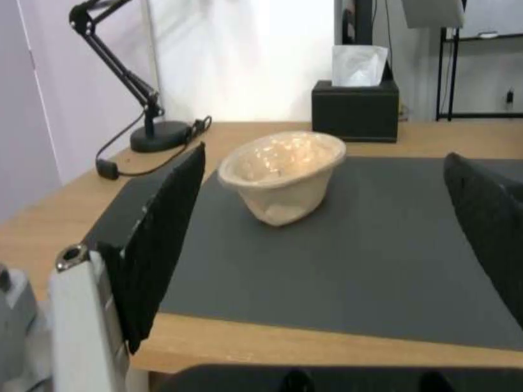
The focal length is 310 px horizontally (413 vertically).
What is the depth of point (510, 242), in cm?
9.2
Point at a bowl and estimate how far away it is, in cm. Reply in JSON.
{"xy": [292, 186], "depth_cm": 42.6}
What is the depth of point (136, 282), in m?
0.086
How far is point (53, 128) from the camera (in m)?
1.018
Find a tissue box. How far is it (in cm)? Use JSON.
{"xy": [356, 113], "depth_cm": 72.7}
